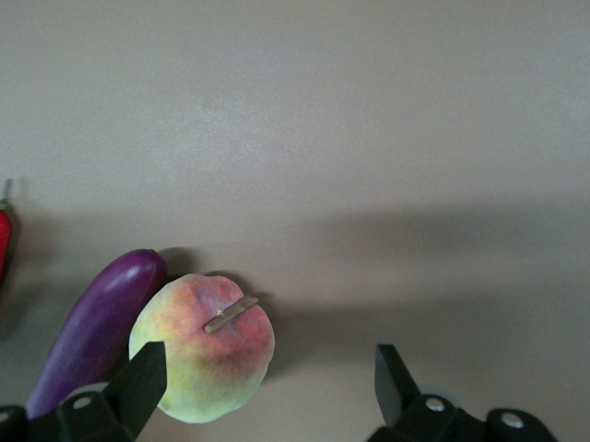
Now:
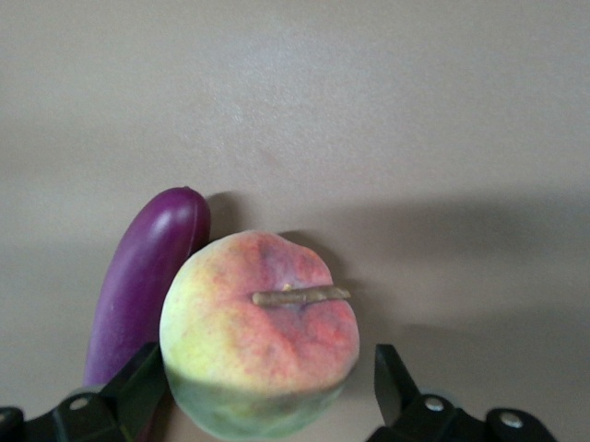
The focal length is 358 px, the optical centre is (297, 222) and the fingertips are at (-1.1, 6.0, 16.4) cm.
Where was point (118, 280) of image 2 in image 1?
[82, 320]
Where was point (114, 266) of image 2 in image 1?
[78, 311]
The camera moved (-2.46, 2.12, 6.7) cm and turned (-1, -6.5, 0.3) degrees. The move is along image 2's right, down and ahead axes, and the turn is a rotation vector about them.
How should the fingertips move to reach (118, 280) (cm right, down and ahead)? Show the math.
Match in image 1: (82, 320)
Lens distortion: too large to triangulate
Depth ~ 16.3 cm
Right of the camera = (x - centre x) * depth / focal length = (118 - 297) * 16.3 / 358 = -8.2 cm
Down from the camera = (y - centre y) * depth / focal length = (280 - 222) * 16.3 / 358 = 2.6 cm
From the fingertips = (right, down, depth) - fingertips = (-8.2, 2.6, 16.3) - (-1.1, 6.0, 16.4) = (-7.1, -3.4, -0.1) cm
Would closing now pinch that exact spot? no
